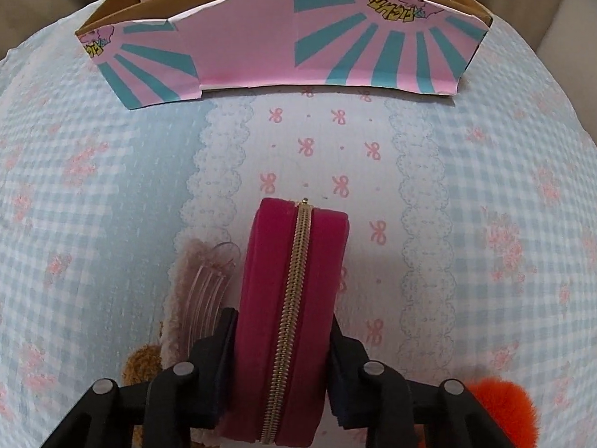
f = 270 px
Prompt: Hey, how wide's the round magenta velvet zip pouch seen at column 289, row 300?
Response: 0.03 meters

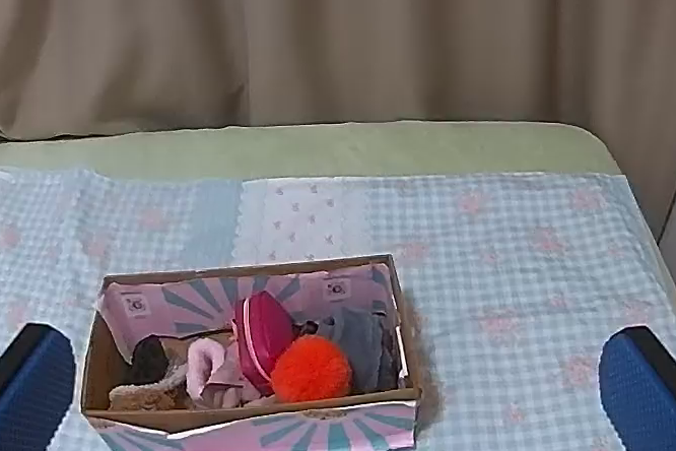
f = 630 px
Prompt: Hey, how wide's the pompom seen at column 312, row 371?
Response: 0.07 meters

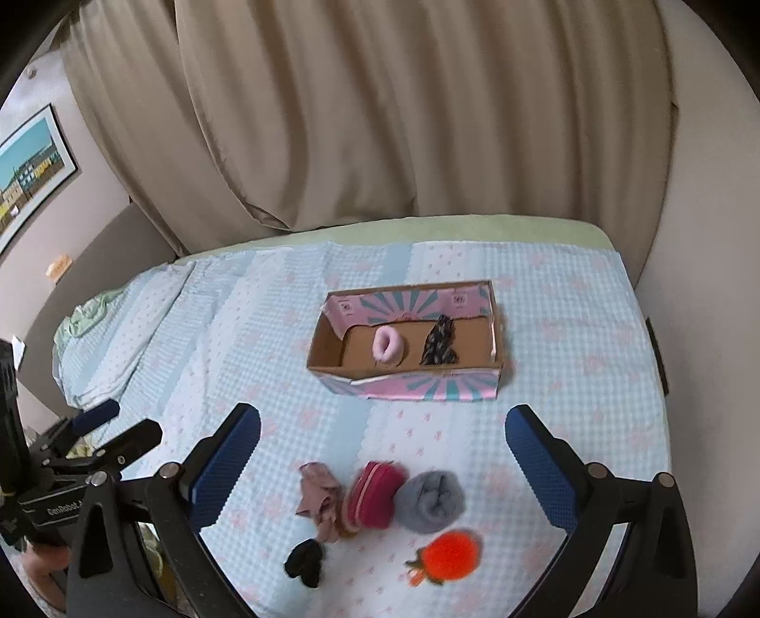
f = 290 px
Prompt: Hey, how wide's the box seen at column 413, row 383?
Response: 0.20 meters

